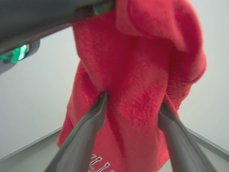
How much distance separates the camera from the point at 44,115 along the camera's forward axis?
1.771 ft

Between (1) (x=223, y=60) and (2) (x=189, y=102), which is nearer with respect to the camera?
(1) (x=223, y=60)

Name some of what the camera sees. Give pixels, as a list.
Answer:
- fabric (133, 100)
- hanging shirt (140, 71)

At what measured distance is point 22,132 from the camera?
1.653 feet

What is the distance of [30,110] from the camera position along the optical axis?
49.3 centimetres

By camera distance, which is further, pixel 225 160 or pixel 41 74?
pixel 225 160

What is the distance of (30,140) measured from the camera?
542 millimetres

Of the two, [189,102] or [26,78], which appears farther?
[189,102]

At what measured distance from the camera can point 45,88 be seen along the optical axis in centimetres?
49.6

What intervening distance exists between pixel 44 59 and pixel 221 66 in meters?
0.682

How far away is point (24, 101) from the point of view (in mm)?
462

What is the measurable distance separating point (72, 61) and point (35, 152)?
47.7cm

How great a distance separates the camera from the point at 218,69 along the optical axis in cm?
42.5

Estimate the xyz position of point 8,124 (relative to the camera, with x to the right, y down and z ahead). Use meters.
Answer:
(-0.394, 0.143, 0.457)

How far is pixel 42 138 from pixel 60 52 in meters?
0.416

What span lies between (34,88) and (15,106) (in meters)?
0.089

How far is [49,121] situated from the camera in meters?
0.568

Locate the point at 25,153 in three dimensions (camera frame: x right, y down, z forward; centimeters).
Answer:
(-42.7, 32.2, 58.0)
